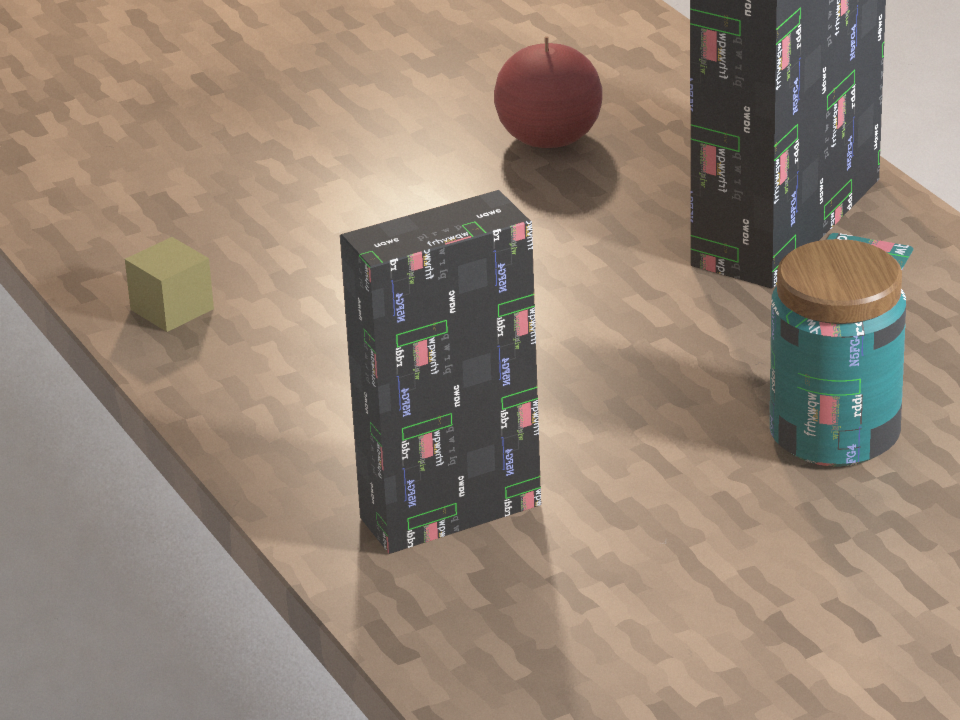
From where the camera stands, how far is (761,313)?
75.22 inches

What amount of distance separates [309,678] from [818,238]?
847 millimetres

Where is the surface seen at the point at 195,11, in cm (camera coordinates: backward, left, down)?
(-227.6, 20.5, -25.1)

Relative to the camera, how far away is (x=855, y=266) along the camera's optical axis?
5.714ft

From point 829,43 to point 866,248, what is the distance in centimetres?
19.9

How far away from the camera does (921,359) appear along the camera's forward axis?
1862mm

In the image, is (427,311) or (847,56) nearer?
(427,311)

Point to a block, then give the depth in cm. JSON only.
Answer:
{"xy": [169, 284], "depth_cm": 190.4}

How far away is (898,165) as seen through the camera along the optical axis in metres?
3.35

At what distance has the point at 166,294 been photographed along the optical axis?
6.251 ft

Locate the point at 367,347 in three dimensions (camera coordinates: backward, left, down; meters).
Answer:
(-1.658, 0.059, -0.007)

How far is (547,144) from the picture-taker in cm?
206.9

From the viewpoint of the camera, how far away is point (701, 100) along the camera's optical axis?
1890 millimetres

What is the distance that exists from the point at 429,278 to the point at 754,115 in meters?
0.32

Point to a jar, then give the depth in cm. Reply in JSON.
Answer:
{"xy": [837, 352], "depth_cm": 172.6}

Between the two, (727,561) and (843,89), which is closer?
(727,561)

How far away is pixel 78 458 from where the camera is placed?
2.95 meters

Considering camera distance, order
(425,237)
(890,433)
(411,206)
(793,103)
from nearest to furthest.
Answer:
(425,237), (890,433), (793,103), (411,206)

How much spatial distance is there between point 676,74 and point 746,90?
0.996 ft
